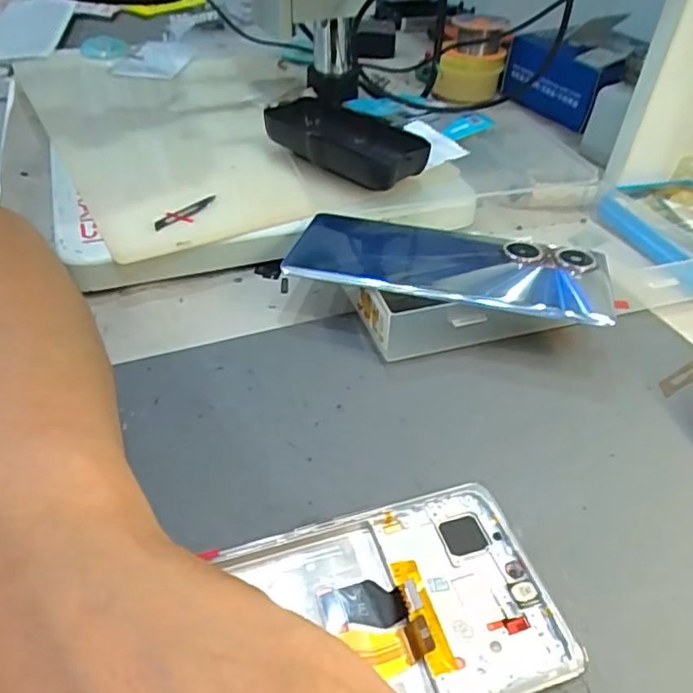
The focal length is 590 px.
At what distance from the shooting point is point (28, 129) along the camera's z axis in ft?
1.649

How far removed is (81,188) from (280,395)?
20.6 centimetres

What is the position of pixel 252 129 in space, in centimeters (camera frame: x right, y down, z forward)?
(-6.9, -15.9, 43.1)

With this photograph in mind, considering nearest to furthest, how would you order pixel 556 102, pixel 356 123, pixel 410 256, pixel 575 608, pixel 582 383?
pixel 575 608 < pixel 582 383 < pixel 410 256 < pixel 356 123 < pixel 556 102

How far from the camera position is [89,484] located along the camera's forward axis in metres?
0.130

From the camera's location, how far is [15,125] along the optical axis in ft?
1.712

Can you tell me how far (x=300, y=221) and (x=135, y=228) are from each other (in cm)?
9.3

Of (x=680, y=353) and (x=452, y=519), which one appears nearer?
(x=452, y=519)

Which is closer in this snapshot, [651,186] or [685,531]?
[685,531]

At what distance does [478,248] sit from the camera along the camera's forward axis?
312 millimetres

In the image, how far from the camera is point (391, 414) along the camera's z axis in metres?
0.257

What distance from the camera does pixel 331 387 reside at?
0.268 m

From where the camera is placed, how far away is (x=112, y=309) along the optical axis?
31.7 cm

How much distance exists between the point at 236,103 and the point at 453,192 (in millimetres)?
219

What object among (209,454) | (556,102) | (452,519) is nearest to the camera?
(452,519)

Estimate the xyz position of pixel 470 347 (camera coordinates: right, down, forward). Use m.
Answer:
(0.062, 0.001, 0.293)

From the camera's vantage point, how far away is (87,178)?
37.2 cm

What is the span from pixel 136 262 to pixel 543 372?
0.216 metres

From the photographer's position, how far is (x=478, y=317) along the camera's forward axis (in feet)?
0.905

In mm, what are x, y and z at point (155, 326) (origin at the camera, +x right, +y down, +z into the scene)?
(-99, -10, 304)

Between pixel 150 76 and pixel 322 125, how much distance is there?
0.718 ft

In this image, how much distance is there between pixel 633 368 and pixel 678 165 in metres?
0.212

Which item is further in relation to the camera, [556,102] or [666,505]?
[556,102]
